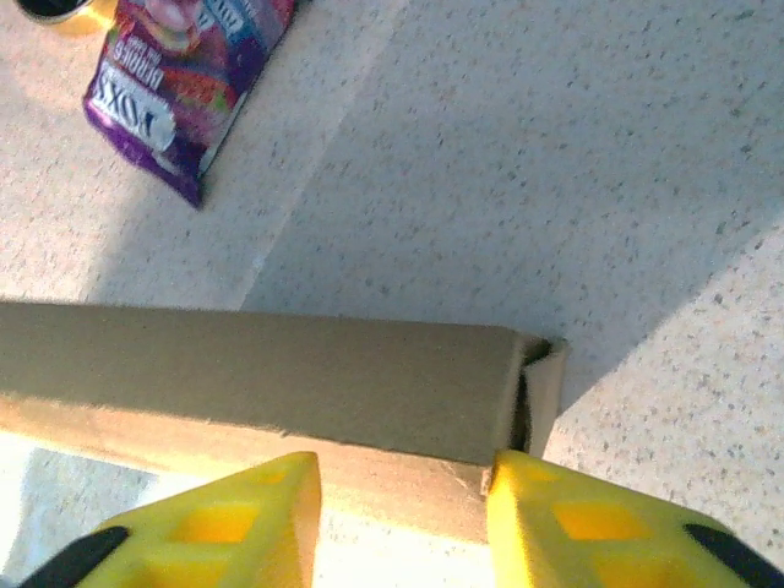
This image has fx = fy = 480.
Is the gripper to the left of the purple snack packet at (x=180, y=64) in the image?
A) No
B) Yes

A) No

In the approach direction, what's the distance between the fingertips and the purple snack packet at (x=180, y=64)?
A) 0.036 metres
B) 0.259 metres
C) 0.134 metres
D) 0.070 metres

B) 0.259 metres

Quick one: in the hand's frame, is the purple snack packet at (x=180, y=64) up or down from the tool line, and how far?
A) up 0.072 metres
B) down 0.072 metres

A) up 0.072 metres

